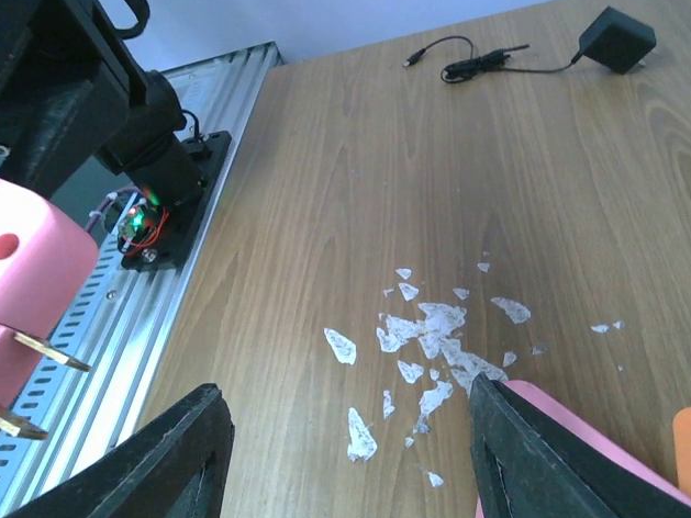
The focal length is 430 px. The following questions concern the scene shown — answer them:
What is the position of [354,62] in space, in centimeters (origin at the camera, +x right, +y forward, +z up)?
(1.1, 55.0, 25.3)

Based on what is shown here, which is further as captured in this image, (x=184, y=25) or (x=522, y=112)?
(x=184, y=25)

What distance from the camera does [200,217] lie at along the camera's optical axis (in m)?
0.439

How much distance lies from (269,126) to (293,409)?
349 millimetres

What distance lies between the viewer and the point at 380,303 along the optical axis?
0.318m

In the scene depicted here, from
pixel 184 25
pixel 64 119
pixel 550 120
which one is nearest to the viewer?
pixel 64 119

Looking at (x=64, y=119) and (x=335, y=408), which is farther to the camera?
(x=335, y=408)

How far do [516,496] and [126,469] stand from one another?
0.212 feet

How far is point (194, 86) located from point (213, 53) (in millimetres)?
70

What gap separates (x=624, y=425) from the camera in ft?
0.746

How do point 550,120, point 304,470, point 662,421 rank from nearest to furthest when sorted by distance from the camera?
point 662,421 < point 304,470 < point 550,120

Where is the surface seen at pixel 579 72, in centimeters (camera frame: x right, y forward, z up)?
(22.7, 41.2, 18.1)

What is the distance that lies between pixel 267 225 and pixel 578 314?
0.269 m

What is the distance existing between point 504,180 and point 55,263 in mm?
338

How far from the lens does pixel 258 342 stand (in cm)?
32.8

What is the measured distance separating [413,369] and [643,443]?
12.8cm

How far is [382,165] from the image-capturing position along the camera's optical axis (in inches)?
16.24

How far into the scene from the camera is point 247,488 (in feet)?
0.868

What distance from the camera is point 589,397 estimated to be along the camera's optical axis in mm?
240

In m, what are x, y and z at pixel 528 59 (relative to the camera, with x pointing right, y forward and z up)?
(0.193, 0.448, 0.210)

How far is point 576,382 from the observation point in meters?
0.247

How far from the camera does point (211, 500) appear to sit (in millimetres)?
82
